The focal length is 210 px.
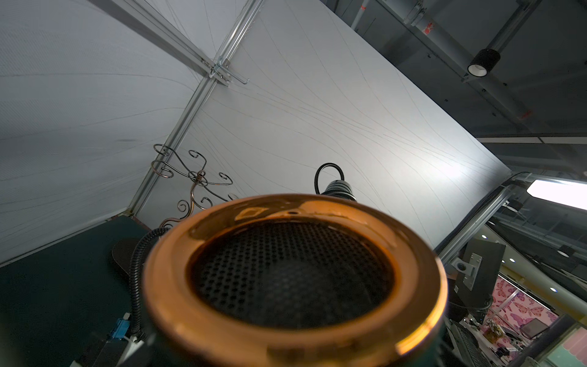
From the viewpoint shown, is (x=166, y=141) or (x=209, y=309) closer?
(x=209, y=309)

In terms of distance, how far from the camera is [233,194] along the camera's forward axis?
77.1cm

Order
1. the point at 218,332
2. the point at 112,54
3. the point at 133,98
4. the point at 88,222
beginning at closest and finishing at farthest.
the point at 218,332, the point at 112,54, the point at 133,98, the point at 88,222

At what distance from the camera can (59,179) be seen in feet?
1.458

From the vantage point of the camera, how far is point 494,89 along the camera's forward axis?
2.112 metres

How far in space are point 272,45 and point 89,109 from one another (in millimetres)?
523

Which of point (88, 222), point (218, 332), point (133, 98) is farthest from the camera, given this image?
point (88, 222)

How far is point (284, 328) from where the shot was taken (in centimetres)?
6.7

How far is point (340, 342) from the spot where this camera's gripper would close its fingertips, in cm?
4.0

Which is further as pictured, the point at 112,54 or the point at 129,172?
the point at 129,172

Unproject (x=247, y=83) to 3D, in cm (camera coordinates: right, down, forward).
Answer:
(-14.5, -29.9, 70.9)

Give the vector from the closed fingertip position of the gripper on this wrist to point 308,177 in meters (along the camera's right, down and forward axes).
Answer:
(0.066, -0.047, 0.653)

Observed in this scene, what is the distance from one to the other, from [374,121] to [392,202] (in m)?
0.280

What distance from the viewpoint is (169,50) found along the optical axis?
1.596 ft

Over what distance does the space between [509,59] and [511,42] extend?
18.6 cm

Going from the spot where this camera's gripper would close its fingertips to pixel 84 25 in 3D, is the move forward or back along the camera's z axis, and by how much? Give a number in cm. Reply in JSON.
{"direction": "forward", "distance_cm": 22.0}

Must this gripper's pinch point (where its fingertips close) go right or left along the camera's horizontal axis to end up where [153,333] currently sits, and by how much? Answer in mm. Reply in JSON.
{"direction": "left", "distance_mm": 38}

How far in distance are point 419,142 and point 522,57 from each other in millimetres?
2656

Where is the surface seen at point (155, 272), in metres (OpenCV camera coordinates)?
(-0.046, 0.031, 0.071)

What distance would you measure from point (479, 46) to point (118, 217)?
311.8 cm

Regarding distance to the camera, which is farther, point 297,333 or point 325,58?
point 325,58

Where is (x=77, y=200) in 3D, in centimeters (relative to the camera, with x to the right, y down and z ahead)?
(-54.4, 5.8, 52.7)

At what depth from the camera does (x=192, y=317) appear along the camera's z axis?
6.0cm

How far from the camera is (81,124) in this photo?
1.349ft

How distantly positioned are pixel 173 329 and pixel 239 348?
0.061 feet

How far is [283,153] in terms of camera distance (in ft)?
2.426

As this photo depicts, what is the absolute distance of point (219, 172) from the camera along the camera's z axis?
76.0 cm
